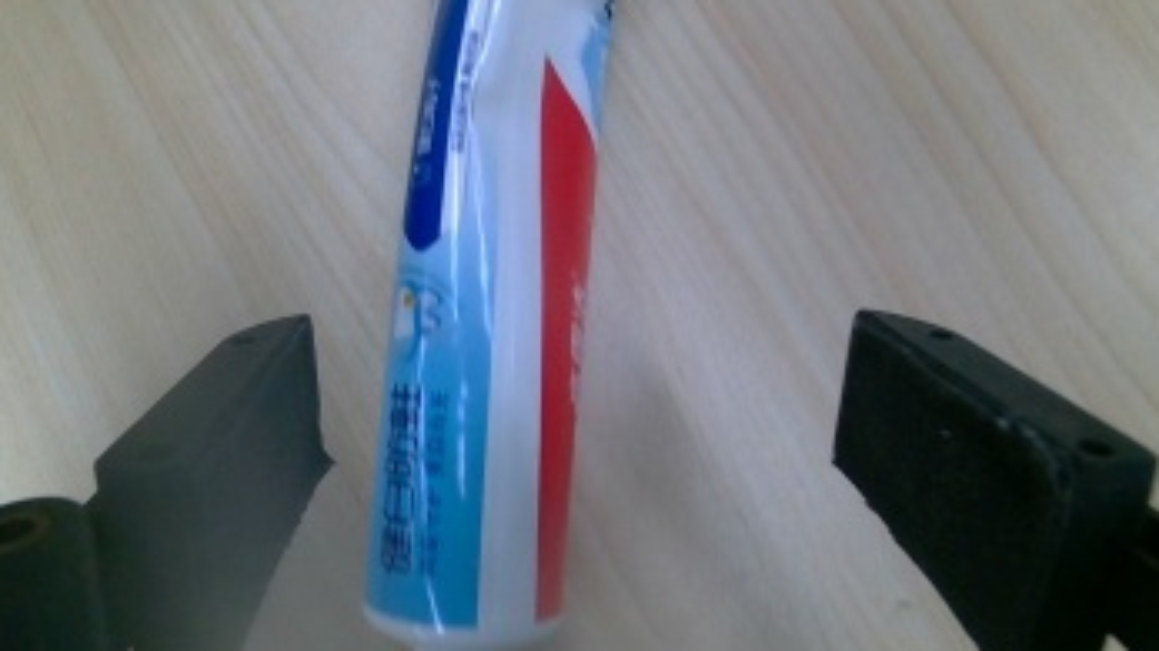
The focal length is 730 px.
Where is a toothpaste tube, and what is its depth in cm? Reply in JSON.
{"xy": [502, 328], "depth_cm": 12.8}
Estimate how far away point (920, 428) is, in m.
0.083
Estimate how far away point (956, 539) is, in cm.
7.8
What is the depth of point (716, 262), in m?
0.167
